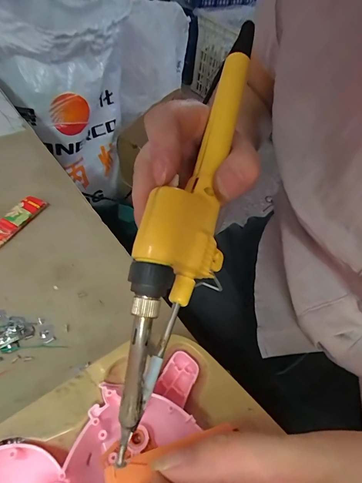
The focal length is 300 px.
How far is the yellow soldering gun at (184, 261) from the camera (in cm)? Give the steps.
Edges: (251, 23), (117, 465)
True size ≈ 23.0 cm
Size in pixels = √((251 − 117)² + (465 − 23)²) = 462 px
Depth = focal length × true size / size in pixels = 300 × 23.0 / 462 = 14.9 cm
